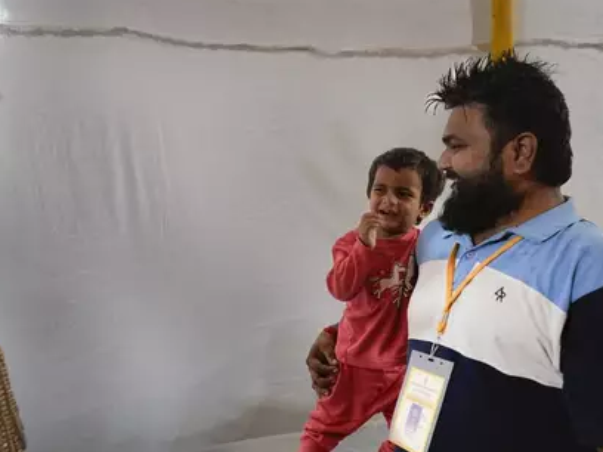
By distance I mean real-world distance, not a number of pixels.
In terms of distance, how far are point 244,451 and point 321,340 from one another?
59 cm

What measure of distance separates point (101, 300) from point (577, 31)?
1679mm

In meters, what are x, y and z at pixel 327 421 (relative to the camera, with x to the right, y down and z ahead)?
(0.06, 0.47, 1.68)

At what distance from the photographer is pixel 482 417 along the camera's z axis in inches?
41.1

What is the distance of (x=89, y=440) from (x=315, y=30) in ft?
4.32

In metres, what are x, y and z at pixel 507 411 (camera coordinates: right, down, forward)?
(0.29, 0.26, 1.02)

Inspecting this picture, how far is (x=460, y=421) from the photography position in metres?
1.07

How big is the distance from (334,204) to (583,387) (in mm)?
1244

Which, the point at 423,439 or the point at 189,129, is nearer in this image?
the point at 423,439

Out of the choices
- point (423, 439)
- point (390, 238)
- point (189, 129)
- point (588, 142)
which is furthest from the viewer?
point (588, 142)

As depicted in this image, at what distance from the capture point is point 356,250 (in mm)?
1504

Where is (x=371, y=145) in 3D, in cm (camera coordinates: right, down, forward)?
(21, -25, 214)

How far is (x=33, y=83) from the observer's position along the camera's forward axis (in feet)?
5.67

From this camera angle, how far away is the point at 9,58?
1.70 metres

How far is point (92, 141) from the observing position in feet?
5.91

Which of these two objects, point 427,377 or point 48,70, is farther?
point 48,70

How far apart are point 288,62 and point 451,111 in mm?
914

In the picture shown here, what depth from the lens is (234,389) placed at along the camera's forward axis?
6.67 feet

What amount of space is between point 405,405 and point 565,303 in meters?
0.33

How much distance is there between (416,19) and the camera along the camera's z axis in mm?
2130

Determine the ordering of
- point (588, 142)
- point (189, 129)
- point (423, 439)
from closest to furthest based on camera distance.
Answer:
point (423, 439) → point (189, 129) → point (588, 142)

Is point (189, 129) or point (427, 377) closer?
point (427, 377)

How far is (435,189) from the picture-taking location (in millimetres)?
1664
